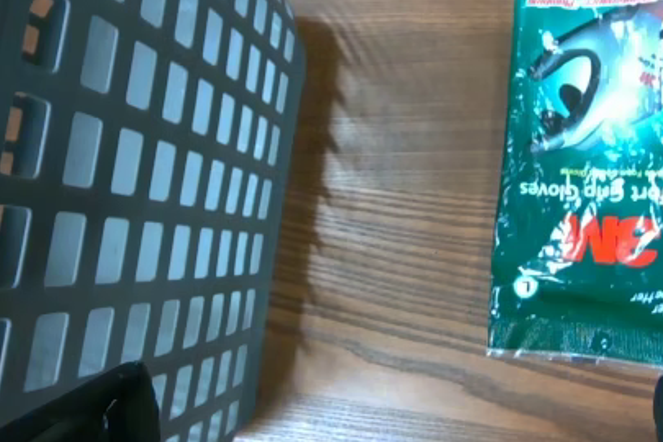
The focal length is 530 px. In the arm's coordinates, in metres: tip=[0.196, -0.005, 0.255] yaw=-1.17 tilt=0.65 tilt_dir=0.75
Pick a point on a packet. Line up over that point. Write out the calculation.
Packet: at (611, 228)
Spot straight below the gripper: (510, 314)
Error right in the picture ≈ 0.062 m
Error up in the picture ≈ 0.054 m
Picture right, in the arm's axes = (cos(yaw), sin(yaw)) = (cos(-1.17), sin(-1.17)) = (0.390, -0.921)
Picture up, in the arm's axes = (-sin(yaw), cos(yaw)) = (0.921, 0.390)
Move = error right × picture right + error up × picture up = 0.062 × (0.390, -0.921) + 0.054 × (0.921, 0.390) = (0.074, -0.036) m
New position = tip + move = (0.196, -0.005) + (0.074, -0.036) = (0.270, -0.041) m
Length of the move = √(0.074² + (-0.036)²) = 0.082 m
Already lined up (within 0.02 m)? 0.082 ≥ 0.02, so no
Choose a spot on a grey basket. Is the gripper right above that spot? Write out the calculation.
Grey basket: at (102, 82)
Spot straight below the gripper: (510, 314)
Error right in the picture ≈ -0.135 m
Error up in the picture ≈ 0.092 m
Picture right, in the arm's axes = (cos(yaw), sin(yaw)) = (cos(-1.17), sin(-1.17)) = (0.390, -0.921)
Picture up, in the arm's axes = (-sin(yaw), cos(yaw)) = (0.921, 0.390)
Move = error right × picture right + error up × picture up = -0.135 × (0.390, -0.921) + 0.092 × (0.921, 0.390) = (0.032, 0.160) m
New position = tip + move = (0.196, -0.005) + (0.032, 0.160) = (0.228, 0.155) m
Length of the move = √(0.032² + 0.160²) = 0.163 m
Lined up (within 0.02 m)? 0.163 ≥ 0.02, so no
